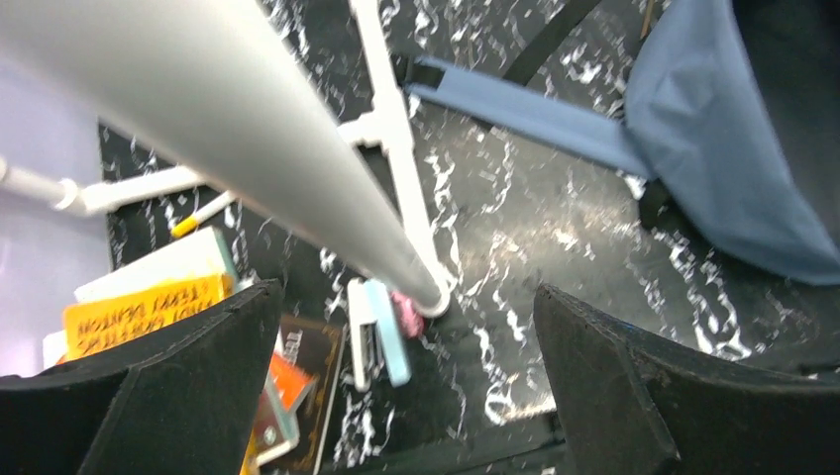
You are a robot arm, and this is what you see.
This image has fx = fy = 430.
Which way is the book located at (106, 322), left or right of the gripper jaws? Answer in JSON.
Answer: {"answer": "left"}
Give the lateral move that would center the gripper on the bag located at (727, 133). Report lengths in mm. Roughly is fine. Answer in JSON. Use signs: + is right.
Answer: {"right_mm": 252}
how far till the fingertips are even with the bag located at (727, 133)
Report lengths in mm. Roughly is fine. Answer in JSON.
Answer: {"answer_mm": 198}
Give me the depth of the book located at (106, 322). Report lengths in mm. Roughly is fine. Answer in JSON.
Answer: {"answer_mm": 332}
